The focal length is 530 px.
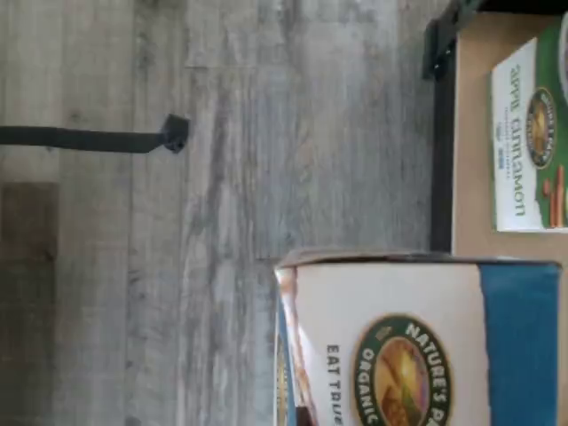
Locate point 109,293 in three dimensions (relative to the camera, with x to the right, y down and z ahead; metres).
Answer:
(-0.168, 0.065, 0.496)

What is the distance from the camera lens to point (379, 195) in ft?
1.633

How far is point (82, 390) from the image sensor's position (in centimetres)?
49.3

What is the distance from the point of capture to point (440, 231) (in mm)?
457

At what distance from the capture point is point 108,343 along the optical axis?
494mm

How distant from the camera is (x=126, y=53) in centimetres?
50.7

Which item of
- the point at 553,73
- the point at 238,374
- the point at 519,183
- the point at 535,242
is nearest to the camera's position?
the point at 553,73

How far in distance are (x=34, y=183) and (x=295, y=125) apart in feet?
0.821

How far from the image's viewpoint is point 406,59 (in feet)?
1.654

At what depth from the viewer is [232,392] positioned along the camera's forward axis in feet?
1.605

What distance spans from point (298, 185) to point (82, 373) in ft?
0.861

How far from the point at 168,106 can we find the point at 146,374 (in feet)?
0.815

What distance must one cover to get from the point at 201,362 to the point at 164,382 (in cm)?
3.8

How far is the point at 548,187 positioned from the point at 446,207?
0.114 metres

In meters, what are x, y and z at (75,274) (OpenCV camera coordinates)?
(-0.199, 0.048, 0.497)

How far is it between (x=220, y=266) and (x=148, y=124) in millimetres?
149

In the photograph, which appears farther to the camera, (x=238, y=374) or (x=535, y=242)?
(x=238, y=374)

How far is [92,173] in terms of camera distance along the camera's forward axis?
0.502 meters

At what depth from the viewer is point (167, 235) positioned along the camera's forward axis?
49.7cm

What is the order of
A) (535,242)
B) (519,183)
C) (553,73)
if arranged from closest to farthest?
(553,73) < (519,183) < (535,242)

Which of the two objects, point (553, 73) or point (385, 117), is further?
point (385, 117)

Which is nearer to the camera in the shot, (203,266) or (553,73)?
(553,73)

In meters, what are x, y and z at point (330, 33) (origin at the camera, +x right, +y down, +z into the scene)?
(0.037, -0.178, 0.505)
